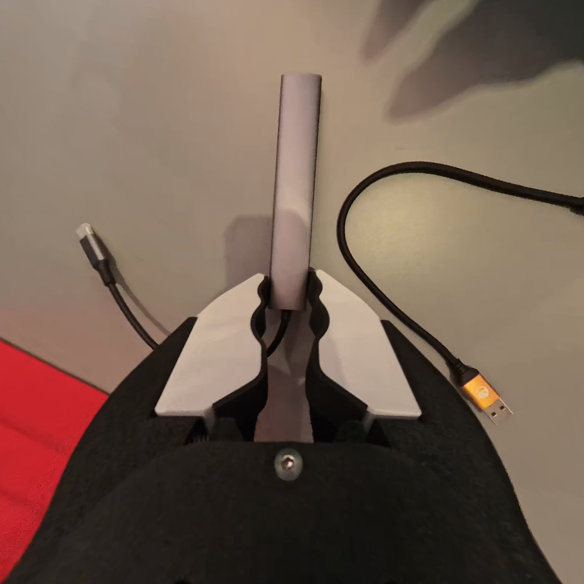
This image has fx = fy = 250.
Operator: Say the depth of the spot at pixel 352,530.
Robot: 4.1 cm.
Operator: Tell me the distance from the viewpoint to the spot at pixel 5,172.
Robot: 16.7 cm.
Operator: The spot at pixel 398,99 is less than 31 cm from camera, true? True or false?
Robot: True.
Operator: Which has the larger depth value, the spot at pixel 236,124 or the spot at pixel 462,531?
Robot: The spot at pixel 236,124.
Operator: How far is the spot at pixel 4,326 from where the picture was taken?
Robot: 19.4 cm.
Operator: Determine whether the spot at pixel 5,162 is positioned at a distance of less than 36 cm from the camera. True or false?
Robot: True.
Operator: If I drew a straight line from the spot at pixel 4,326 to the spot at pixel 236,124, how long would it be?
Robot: 23.8 cm.
